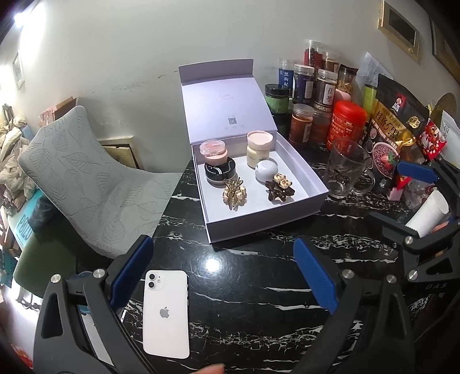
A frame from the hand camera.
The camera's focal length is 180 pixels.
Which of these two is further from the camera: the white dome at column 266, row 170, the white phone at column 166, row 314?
The white dome.
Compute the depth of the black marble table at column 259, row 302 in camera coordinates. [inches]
8.4 in.
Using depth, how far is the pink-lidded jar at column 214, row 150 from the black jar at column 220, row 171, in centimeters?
4.8 cm.
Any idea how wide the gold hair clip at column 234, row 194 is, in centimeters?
4.9 cm.
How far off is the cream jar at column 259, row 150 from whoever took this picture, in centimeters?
38.0 cm.
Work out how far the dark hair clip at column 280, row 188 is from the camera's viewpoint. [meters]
0.328 m.
